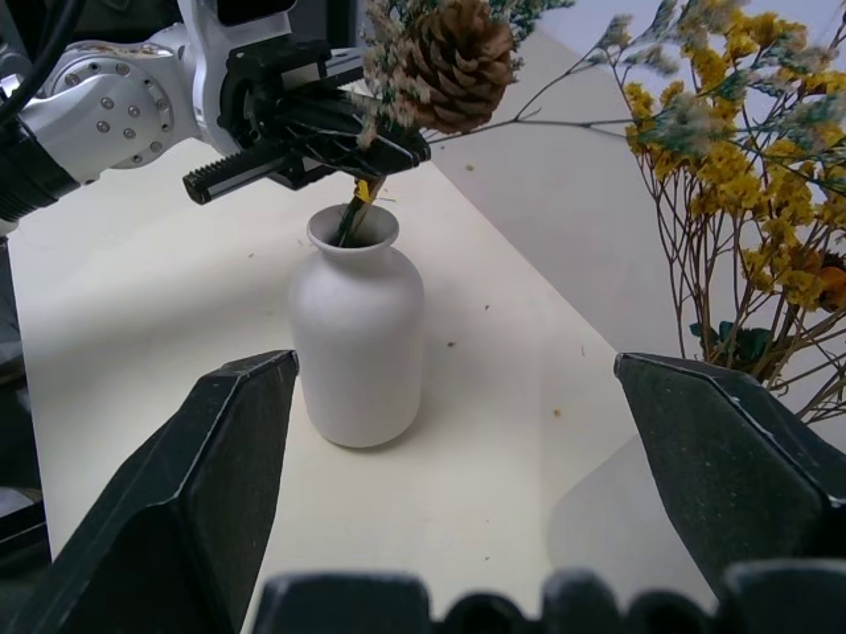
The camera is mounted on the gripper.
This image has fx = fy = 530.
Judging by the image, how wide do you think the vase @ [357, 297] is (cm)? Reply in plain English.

That'd be about 6.7 cm.

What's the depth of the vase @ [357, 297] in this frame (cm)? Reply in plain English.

About 25.1 cm.

